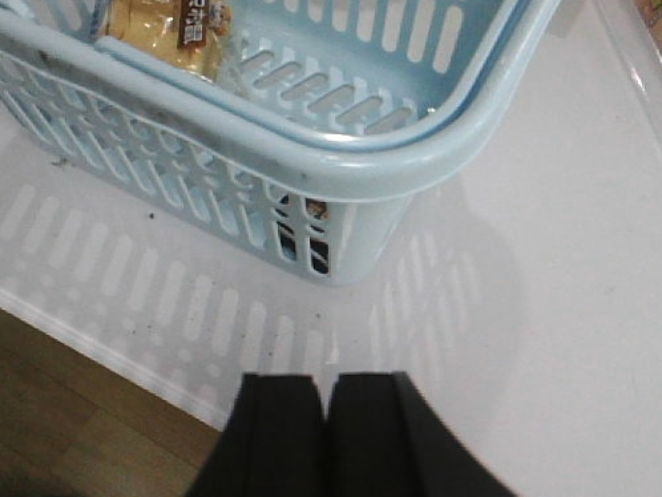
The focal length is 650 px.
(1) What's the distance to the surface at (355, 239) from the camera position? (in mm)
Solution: Its depth is about 317 millimetres.
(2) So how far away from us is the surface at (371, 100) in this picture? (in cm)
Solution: Its depth is about 45.7 centimetres.
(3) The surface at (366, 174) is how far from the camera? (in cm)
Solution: 22.0 centimetres from the camera.
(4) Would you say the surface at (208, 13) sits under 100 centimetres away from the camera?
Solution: Yes
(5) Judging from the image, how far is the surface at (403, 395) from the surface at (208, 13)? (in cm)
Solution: My estimate is 36.7 centimetres.
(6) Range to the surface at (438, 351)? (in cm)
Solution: Somewhere near 38.4 centimetres.
